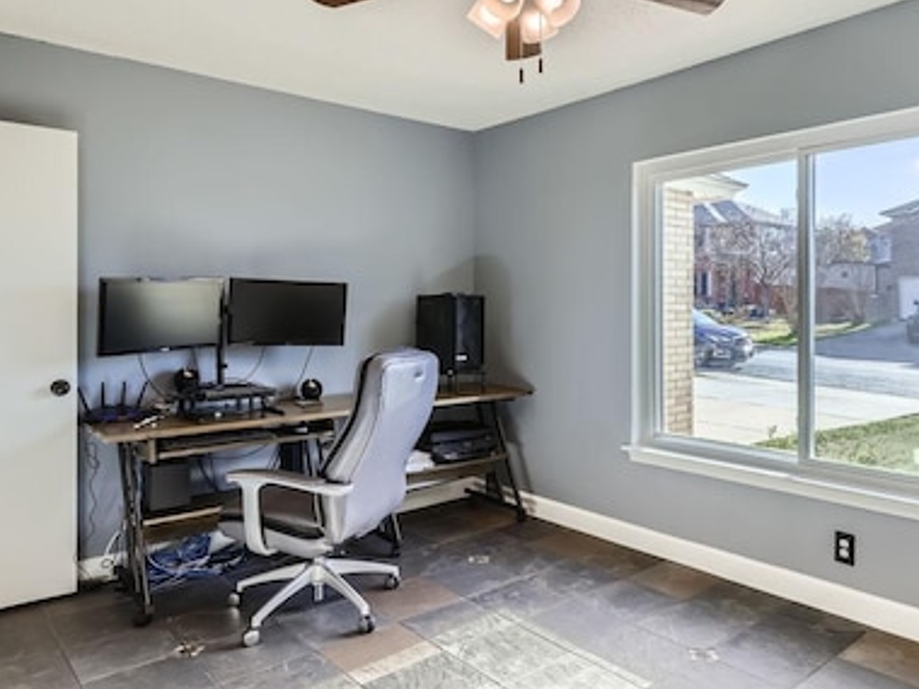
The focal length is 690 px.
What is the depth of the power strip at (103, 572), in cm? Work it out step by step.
Endpoints: (77, 572), (122, 564)
Actual size: about 21.7 cm
Size in the image = sqrt((122 - 77)^2 + (572 - 564)^2) = 46 px
Distance = focal length * actual size / size in the image = 690 * 21.7 / 46 = 325.5 cm
